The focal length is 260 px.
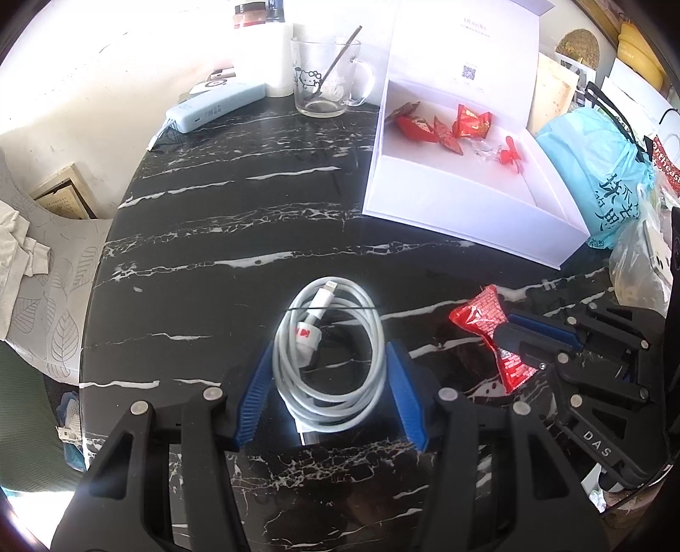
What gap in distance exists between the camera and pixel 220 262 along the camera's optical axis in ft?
0.598

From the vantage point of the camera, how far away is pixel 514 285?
0.621 feet

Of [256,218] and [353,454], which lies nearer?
[353,454]

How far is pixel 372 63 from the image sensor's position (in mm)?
282

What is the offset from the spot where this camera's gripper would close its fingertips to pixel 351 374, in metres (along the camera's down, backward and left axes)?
(0.026, -0.018, -0.012)

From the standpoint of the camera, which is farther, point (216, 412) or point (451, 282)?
point (451, 282)

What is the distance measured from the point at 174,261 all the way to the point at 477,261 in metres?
0.249

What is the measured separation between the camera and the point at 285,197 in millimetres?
220

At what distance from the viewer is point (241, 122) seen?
29.6 centimetres

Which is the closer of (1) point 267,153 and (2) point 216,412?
(2) point 216,412

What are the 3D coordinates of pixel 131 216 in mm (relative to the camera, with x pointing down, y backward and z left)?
(-57, -202, 201)

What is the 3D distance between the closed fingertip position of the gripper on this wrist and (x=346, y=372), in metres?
0.032

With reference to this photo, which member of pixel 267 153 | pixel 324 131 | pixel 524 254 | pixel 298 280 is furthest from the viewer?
pixel 324 131

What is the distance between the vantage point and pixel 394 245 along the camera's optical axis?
0.200 meters

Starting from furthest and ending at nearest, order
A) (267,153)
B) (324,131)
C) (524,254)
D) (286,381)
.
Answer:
(324,131) → (267,153) → (524,254) → (286,381)

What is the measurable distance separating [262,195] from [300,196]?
35 mm

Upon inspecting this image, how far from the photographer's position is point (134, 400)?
0.123 metres

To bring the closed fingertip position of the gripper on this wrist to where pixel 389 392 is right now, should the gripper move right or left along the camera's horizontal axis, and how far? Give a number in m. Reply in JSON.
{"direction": "right", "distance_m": 0.035}

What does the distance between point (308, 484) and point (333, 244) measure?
0.165 m

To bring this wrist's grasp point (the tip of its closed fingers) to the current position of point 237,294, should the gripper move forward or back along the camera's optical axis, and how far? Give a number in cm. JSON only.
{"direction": "forward", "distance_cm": 3.9}

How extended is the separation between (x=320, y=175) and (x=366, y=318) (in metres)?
0.159

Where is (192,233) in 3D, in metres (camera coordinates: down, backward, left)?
(-0.033, -0.195, 0.116)

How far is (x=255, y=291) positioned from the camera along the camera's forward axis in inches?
6.77

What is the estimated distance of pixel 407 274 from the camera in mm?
187

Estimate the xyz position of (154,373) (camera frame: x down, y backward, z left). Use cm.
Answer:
(6.7, -13.5, 11.8)

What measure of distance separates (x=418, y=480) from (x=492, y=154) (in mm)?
382

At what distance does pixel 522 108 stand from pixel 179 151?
19.02 inches
